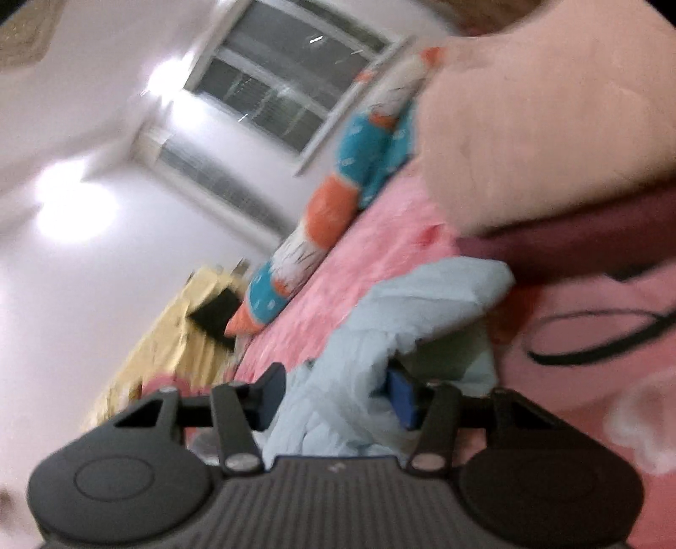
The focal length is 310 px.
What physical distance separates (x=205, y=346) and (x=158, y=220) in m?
1.234

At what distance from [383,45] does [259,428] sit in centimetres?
256.3

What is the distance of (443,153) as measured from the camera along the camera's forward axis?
0.642 feet

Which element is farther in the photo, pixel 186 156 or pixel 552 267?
pixel 186 156

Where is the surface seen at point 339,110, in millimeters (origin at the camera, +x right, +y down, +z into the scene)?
(4, -1377, 2066)

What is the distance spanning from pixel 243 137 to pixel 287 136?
363mm

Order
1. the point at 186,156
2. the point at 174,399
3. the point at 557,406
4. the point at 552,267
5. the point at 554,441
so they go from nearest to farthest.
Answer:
1. the point at 554,441
2. the point at 174,399
3. the point at 557,406
4. the point at 552,267
5. the point at 186,156

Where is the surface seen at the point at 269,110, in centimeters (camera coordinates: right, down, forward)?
(-57.5, -153.2, 223.7)

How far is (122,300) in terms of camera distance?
1613mm

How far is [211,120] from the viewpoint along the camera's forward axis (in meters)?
2.204

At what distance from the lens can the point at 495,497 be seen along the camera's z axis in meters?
0.044

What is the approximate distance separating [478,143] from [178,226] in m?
2.550

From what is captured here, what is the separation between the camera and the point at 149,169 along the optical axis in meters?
2.362

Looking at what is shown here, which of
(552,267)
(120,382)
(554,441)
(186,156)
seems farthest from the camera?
(186,156)

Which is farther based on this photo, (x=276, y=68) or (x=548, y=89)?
(x=276, y=68)

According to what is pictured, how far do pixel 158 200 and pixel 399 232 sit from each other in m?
2.457

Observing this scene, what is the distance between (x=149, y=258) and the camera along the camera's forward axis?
6.298 ft

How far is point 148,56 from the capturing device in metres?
1.519

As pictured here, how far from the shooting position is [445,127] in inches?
7.49

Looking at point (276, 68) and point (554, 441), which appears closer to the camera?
point (554, 441)

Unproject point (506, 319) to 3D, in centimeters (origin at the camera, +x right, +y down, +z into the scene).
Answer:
(13.6, 1.9, 23.0)

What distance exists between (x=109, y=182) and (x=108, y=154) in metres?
0.257

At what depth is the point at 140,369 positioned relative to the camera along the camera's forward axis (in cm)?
136.4
